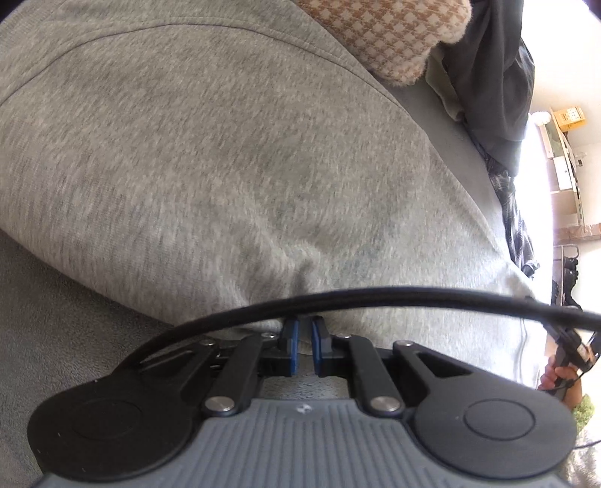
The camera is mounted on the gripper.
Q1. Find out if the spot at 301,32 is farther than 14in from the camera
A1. No

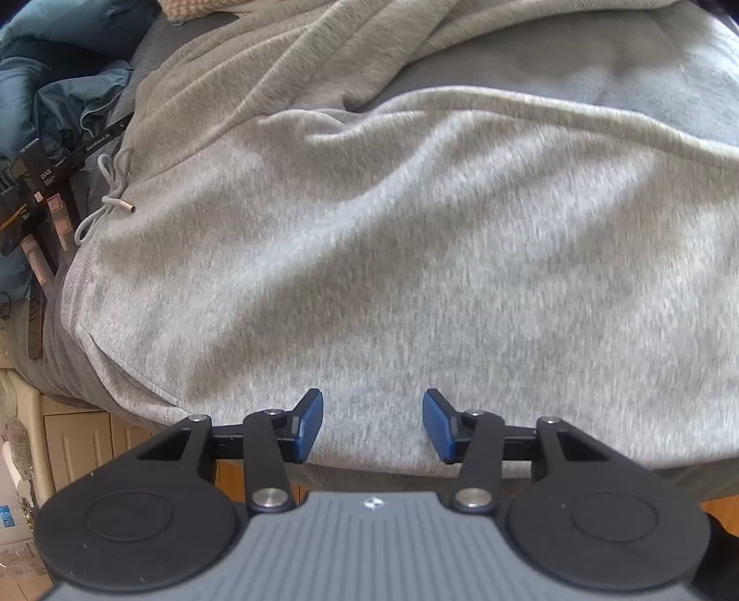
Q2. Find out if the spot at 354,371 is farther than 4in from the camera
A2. Yes

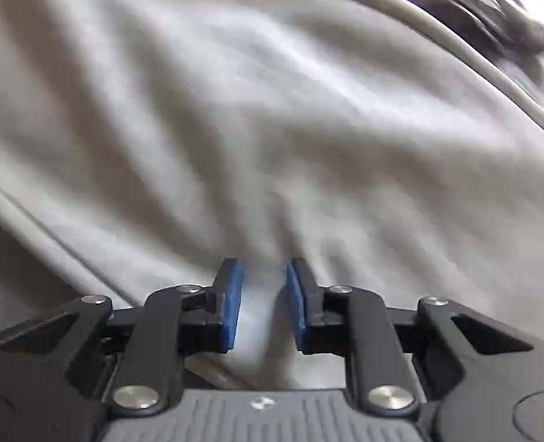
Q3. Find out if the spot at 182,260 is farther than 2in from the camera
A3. Yes

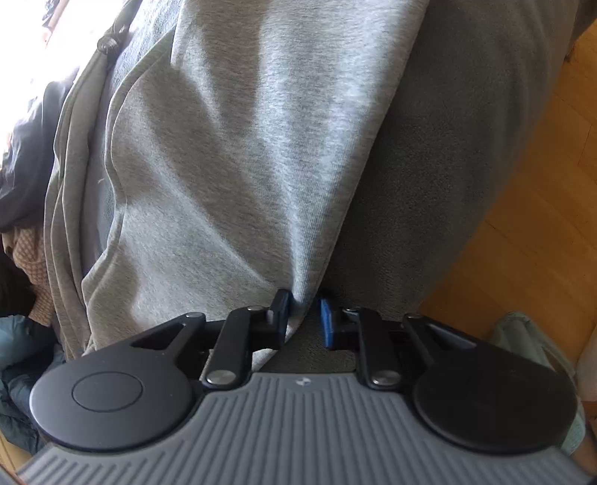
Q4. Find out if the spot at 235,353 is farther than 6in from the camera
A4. No

